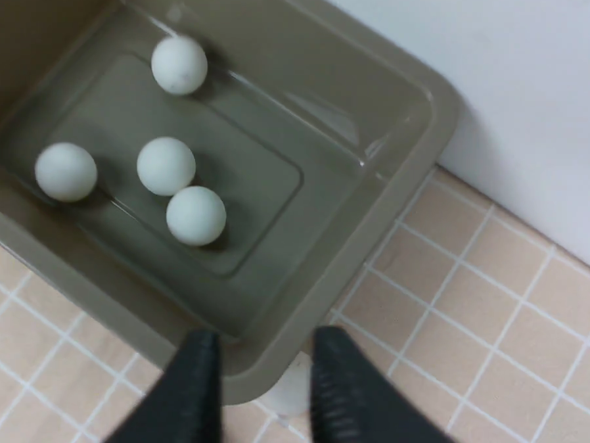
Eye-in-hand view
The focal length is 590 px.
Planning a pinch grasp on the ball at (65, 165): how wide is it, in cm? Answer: 4.1 centimeters
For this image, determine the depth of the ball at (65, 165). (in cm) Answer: 39.1 centimeters
